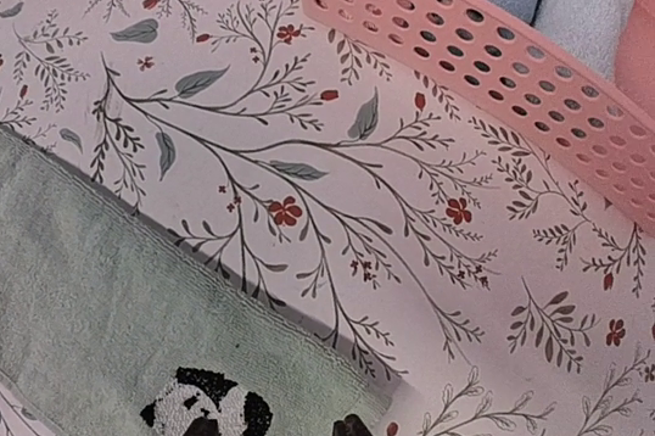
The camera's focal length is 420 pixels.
### If this photo were rotated a quarter turn anticlockwise, which part would the panda at 196,393 end up in, top or bottom?
bottom

### Sliding the camera sideways to get the towel at 119,340 out of the shot quickest, which way should it move, left or right?
right

### The towel at 119,340 sits toward which compass direction, east or west, if this photo was taken with the camera level and looking south?
east

